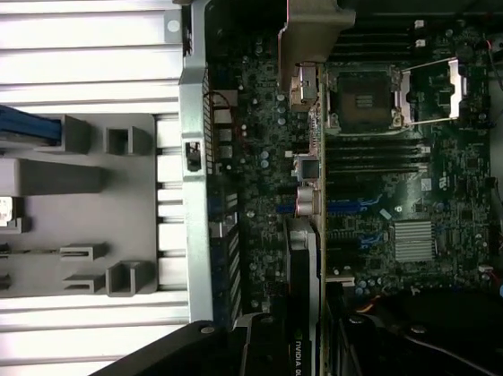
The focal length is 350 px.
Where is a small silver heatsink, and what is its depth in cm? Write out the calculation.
Location: (412, 240)
Edge pixels: (412, 220), (414, 261)
Size in pixels = √((414 − 412)² + (261 − 220)²) = 41 px
Physical size ≈ 4.6 cm
Depth = focal length × physical size / size in pixels = 350 × 4.6 / 41 = 39.3 cm
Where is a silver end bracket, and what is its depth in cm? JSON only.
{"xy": [316, 18], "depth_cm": 12.0}
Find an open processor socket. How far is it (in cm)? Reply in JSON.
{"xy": [363, 103], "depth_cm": 39.2}
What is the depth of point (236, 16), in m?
0.37
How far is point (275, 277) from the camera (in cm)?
39.3
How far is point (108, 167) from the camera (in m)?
0.41
